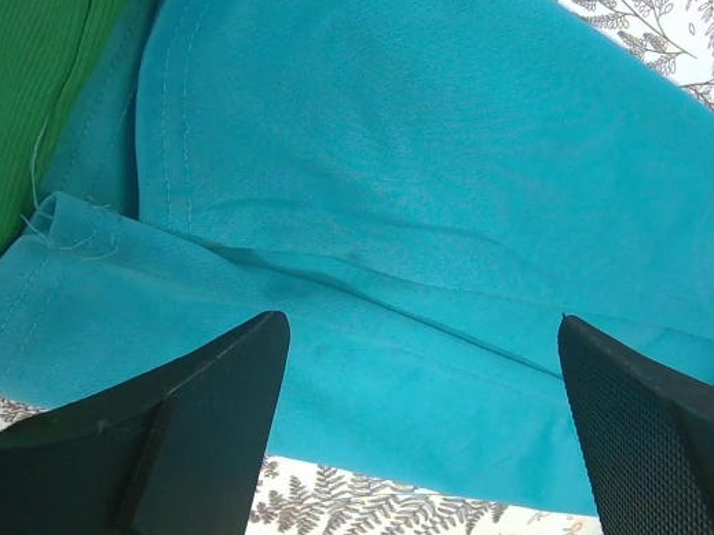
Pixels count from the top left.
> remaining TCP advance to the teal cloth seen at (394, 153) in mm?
83
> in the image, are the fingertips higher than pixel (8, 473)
yes
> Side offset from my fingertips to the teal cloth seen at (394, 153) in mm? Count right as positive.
-11
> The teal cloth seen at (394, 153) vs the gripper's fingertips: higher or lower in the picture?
higher
